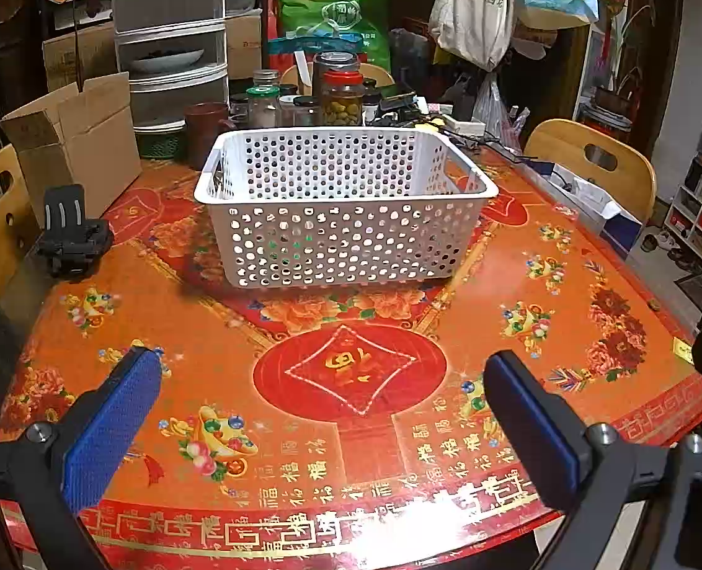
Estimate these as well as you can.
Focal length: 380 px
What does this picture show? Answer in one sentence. A white perforated plastic basket sits on a table with a bright red and orange patterned covering, with gripper fingers in the foreground and jars, boxes and chairs around the far side.
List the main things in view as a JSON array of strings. ["white perforated basket", "red and orange patterned table covering", "open cardboard box", "glass jars with lids", "brown mug", "wooden chairs", "plastic drawers or shelves", "hanging bags", "black device or stand", "two gripper fingers with blue pads"]
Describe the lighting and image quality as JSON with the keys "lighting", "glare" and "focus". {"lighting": "bright indoor light on the table, darker areas in the background", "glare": "a bright reflection on the near edge of the shiny table covering", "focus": "mostly clear, a little soft in places"}
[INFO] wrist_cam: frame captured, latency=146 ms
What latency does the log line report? The log line reports a latency of 146 ms.
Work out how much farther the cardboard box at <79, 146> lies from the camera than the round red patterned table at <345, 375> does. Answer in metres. 0.067
